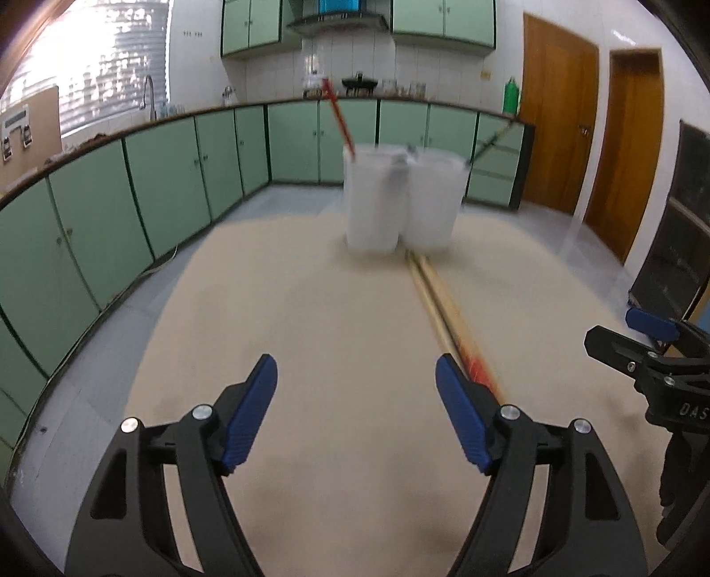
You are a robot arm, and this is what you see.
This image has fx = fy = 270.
### How far does pixel column 585, row 231 lie from the point of view of this shot?
1.873 m

### From where this photo was taken, how far away is pixel column 472, row 367?
0.202 m

### Please tell me the depth of the beige table at column 288, row 310 as seen from the camera.
0.258 m

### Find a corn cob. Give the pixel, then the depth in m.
corn cob not visible

